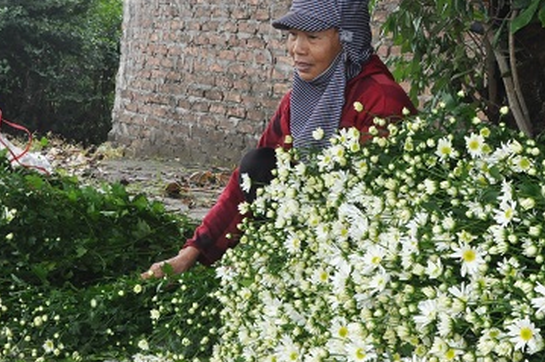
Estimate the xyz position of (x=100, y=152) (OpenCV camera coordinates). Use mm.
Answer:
(-1784, -293, 10808)

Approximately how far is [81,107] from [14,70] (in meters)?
1.13

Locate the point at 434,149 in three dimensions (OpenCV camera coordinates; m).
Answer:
(0.42, -0.08, 2.69)

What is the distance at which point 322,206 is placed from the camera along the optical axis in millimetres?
2858

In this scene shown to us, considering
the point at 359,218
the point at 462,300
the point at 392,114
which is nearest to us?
the point at 462,300

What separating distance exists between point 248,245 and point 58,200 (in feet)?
4.48

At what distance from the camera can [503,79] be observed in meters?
4.05

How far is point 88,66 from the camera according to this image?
47.3 feet

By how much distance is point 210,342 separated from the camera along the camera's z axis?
360 centimetres

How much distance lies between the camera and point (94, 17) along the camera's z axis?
14591 mm

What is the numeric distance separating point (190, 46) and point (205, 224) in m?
6.12

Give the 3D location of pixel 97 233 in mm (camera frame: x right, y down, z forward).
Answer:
(-722, 216, 4314)

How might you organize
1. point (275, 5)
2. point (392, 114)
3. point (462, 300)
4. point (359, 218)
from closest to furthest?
1. point (462, 300)
2. point (359, 218)
3. point (392, 114)
4. point (275, 5)

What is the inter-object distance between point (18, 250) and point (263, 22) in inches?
194

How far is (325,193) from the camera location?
282 cm

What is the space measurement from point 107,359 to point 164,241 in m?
0.81

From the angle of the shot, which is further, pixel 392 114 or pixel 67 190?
pixel 67 190

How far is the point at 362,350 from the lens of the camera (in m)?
2.31

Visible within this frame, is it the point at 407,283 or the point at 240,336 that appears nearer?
the point at 407,283

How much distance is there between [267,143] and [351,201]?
1.34 metres

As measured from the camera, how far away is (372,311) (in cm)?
243

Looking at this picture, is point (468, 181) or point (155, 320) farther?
point (155, 320)

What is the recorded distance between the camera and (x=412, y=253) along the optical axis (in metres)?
2.31
